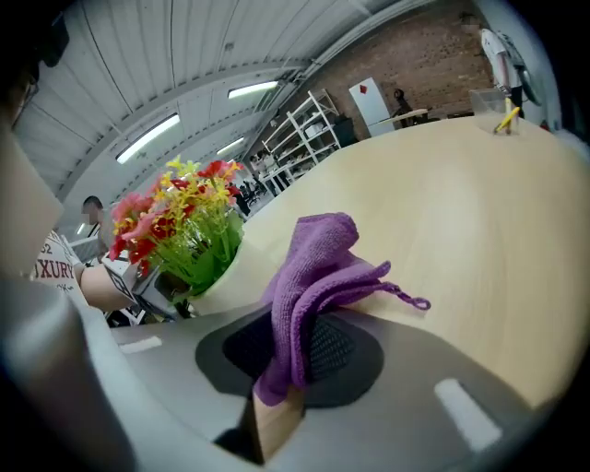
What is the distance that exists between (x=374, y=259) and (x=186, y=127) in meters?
4.35

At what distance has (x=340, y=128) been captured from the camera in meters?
2.81

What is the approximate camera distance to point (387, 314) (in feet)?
0.37

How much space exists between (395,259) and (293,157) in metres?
5.60

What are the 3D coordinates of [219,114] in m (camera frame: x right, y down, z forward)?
(-1.943, -3.255, 2.880)

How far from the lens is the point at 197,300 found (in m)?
0.13

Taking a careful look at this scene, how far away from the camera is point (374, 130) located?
2.28 meters

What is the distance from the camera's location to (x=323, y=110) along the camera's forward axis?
284.8 centimetres

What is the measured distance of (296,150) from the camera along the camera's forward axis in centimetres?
460.5

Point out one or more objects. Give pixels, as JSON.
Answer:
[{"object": "flowers", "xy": [180, 231]}]

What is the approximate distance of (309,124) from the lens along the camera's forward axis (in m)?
3.46

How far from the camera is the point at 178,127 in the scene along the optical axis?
2186mm

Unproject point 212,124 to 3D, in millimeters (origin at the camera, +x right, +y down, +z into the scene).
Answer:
(-2286, -3174, 3138)

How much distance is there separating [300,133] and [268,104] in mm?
1450
